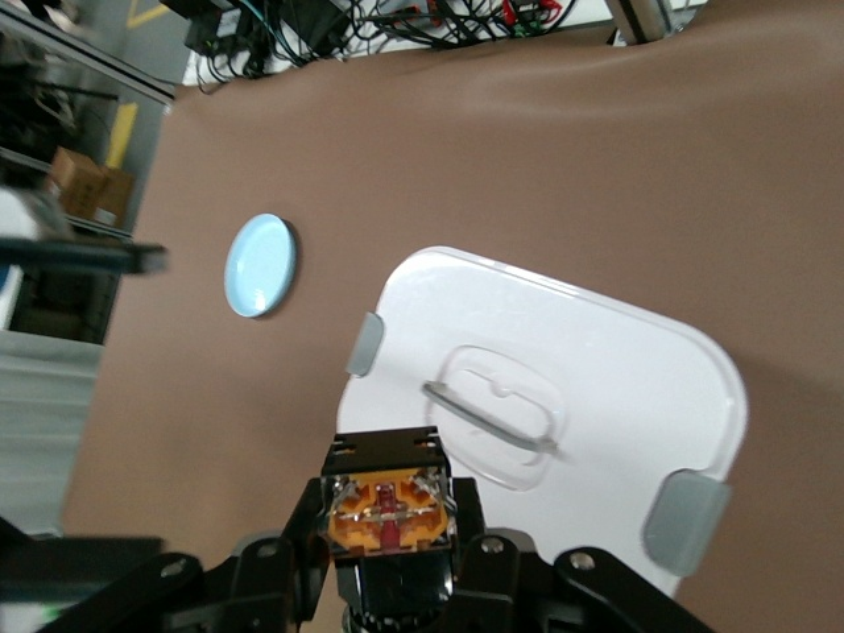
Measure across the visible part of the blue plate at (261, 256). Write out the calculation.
Physical size ~ 18.2 cm
Edge pixels: (248, 317), (273, 215)
Apparent size = sqrt((273 - 248)**2 + (317 - 215)**2) = 105 px
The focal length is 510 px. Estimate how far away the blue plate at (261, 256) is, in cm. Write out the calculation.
Depth = focal length * physical size / apparent size = 510 * 18.2 / 105 = 88.4 cm
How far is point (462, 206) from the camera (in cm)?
66.4
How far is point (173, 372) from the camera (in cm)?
104.6
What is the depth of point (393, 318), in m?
0.490
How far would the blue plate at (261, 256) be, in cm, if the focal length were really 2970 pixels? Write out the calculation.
Depth = focal length * physical size / apparent size = 2970 * 18.2 / 105 = 514.8 cm
